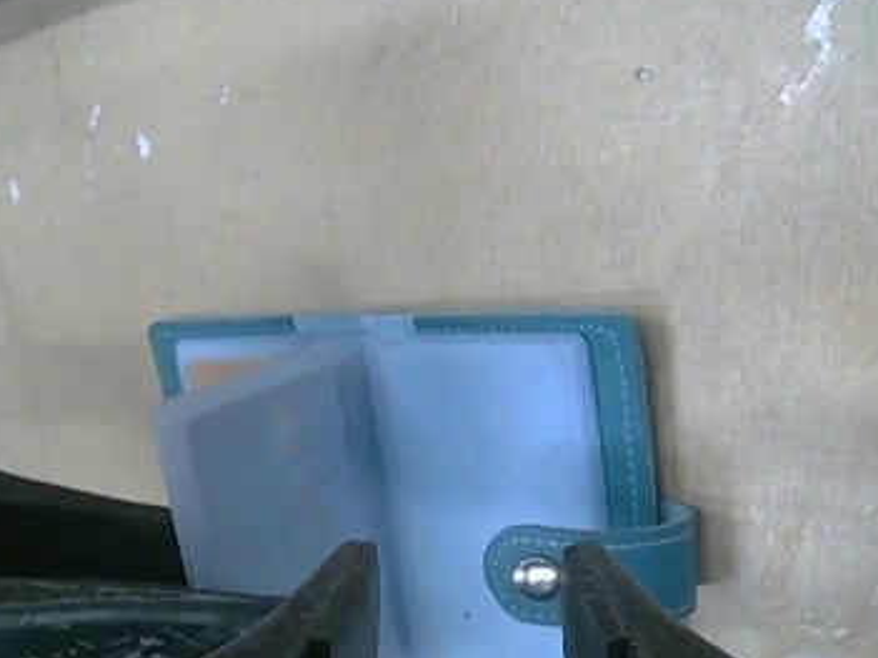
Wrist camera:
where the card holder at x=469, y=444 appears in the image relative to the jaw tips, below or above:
above
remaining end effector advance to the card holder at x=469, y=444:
6.3 centimeters
